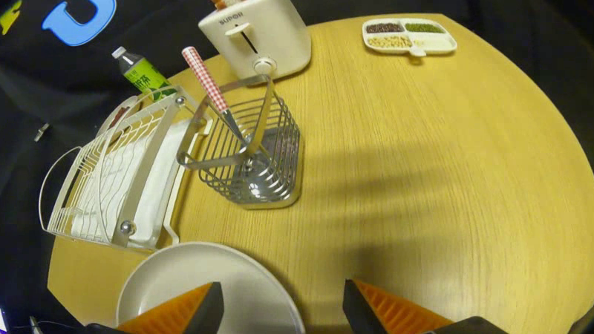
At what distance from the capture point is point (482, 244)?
5.40 inches

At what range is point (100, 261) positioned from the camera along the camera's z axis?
0.977ft

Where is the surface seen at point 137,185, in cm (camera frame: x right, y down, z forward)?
(-16.7, 1.7, 21.6)

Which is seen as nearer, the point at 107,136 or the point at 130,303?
the point at 130,303

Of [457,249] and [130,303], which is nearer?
[457,249]

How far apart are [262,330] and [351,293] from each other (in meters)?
0.101

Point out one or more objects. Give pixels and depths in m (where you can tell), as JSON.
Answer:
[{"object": "toaster", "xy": [258, 30], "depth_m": 0.272}, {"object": "wire basket", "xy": [249, 153]}, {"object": "dish rack", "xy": [119, 171], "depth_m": 0.400}, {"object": "round wooden worktop", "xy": [434, 160], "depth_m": 0.198}, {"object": "bottle", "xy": [141, 73], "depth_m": 0.379}, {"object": "spoon", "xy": [213, 92], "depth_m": 0.208}]

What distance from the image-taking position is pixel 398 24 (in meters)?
0.340

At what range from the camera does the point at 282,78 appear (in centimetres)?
37.2

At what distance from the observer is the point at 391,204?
19.1 centimetres

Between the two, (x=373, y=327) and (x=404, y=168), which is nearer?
(x=373, y=327)

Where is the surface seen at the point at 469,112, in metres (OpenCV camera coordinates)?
(0.189, -0.075, 0.211)

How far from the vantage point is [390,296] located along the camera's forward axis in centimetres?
10.7

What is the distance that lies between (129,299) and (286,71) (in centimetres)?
40.4

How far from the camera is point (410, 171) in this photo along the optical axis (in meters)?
0.202

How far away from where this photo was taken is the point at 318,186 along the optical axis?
9.05 inches

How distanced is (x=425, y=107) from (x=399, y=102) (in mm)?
33

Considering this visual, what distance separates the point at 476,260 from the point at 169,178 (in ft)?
1.140
